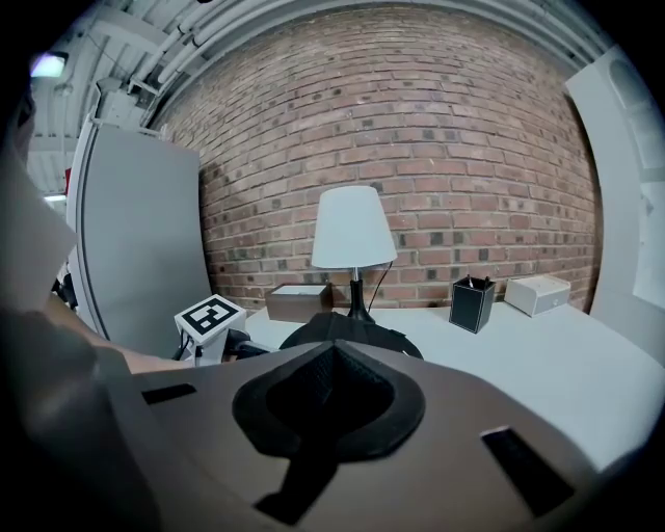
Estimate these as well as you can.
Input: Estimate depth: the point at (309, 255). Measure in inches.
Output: Looks like 22.2 inches.
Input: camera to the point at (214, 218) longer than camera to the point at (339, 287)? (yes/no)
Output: Yes.
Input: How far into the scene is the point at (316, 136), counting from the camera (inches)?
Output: 18.6 inches or so.
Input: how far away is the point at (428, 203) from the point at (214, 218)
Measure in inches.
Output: Somewhere around 35.9 inches.
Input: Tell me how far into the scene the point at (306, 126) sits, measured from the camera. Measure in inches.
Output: It's 18.6 inches away.
